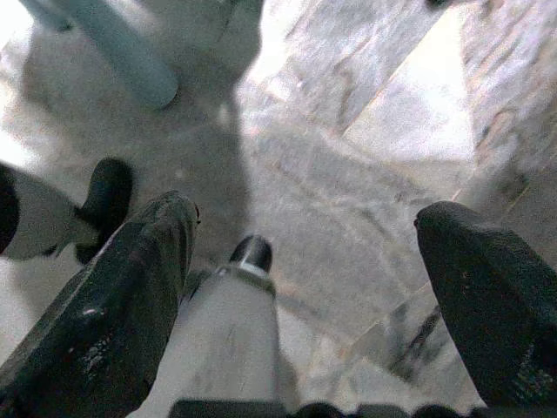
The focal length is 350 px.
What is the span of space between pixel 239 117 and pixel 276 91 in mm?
81

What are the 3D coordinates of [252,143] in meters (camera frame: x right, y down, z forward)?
(-0.045, -0.114, 0.631)

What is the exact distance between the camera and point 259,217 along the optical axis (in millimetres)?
635

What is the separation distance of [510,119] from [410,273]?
332 millimetres

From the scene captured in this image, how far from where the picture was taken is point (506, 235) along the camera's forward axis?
0.073m

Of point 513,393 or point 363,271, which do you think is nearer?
point 513,393

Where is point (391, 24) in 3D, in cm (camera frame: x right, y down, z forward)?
(20.4, -32.8, 62.8)

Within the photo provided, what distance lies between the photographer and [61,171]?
62.9 centimetres

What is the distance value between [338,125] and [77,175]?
479 millimetres

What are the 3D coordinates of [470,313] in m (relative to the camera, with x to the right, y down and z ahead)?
(0.041, 0.023, 0.075)

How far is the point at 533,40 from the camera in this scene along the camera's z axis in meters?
0.632

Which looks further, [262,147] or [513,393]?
[262,147]

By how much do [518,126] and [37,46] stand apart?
87.3cm

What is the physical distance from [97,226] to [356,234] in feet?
1.459

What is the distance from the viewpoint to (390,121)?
63.2 cm

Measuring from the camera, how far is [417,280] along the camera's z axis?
0.635 m

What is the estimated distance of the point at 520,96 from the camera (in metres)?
0.632

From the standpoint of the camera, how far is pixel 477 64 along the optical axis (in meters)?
0.631

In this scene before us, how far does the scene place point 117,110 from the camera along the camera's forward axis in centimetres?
62.4

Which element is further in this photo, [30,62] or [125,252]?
[30,62]
